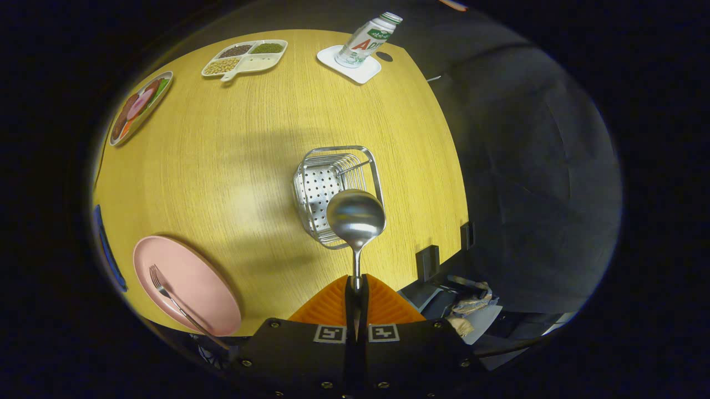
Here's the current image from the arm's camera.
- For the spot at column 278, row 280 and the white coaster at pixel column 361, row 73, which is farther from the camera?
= white coaster at pixel column 361, row 73
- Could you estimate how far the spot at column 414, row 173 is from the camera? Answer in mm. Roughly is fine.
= 353
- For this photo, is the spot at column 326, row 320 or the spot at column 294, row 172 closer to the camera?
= spot at column 326, row 320
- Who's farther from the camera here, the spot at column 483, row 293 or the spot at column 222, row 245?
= spot at column 483, row 293
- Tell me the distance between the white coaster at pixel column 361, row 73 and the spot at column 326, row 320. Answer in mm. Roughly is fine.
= 448
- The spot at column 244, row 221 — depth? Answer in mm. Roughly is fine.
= 210
